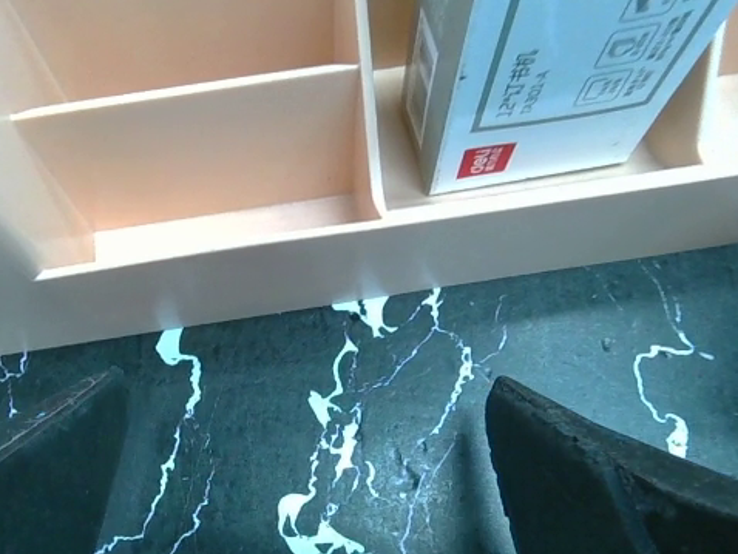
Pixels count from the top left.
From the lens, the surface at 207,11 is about 6.1 inches away.
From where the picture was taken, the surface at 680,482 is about 3.4 inches away.
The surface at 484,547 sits 6.0 inches from the camera.
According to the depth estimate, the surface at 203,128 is 5.6 inches from the camera.
